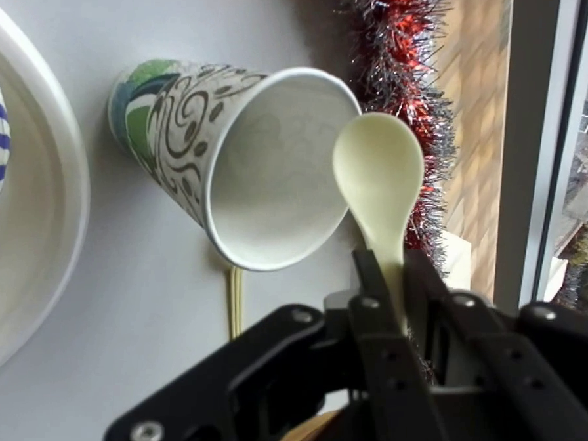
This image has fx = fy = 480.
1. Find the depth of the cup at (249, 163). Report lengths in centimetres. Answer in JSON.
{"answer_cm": 28}
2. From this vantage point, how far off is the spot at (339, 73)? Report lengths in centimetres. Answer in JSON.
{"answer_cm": 37}
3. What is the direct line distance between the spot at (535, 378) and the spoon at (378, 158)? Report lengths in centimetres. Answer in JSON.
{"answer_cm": 11}
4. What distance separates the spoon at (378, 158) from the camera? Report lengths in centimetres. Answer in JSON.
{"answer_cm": 19}
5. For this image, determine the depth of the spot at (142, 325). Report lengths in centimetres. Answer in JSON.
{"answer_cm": 33}
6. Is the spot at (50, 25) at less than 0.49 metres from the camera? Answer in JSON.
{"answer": true}
